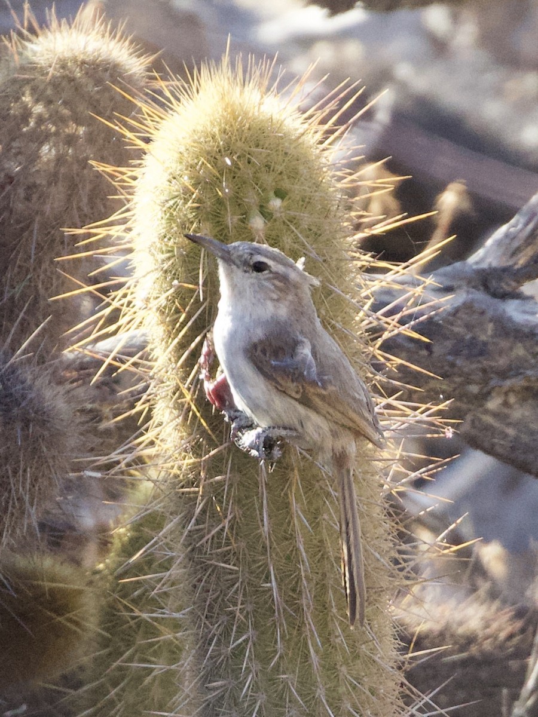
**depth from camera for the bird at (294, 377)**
34.1 centimeters

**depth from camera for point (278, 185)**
35.1 centimeters

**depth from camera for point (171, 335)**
36.1 centimeters

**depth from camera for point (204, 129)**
34.9 centimeters

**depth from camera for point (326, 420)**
34.9 centimeters

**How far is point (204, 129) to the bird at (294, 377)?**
8.7 centimeters

